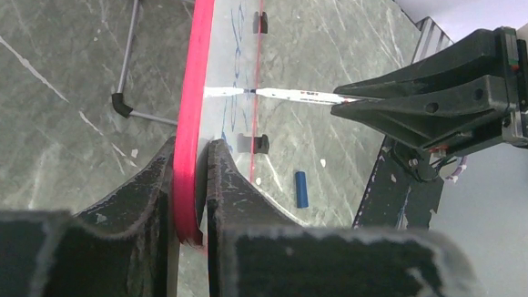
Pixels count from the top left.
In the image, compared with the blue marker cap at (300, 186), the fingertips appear higher.
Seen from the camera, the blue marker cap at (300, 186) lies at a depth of 17.6 inches.
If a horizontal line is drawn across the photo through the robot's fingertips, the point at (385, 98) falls above it.
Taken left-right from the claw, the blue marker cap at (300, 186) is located 4.1 inches to the right.
